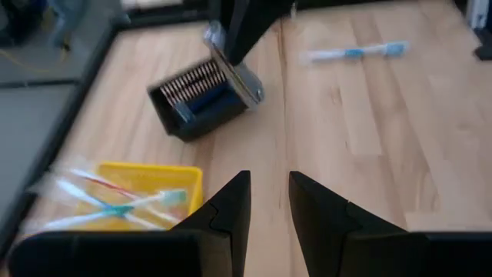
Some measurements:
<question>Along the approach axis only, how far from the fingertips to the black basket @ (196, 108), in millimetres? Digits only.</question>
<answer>318</answer>
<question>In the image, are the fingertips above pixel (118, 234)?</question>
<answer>yes</answer>
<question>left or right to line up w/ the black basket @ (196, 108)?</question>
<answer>left</answer>
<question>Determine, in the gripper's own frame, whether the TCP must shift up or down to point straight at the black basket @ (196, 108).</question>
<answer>down</answer>
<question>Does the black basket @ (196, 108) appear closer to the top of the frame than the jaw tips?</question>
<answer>yes</answer>
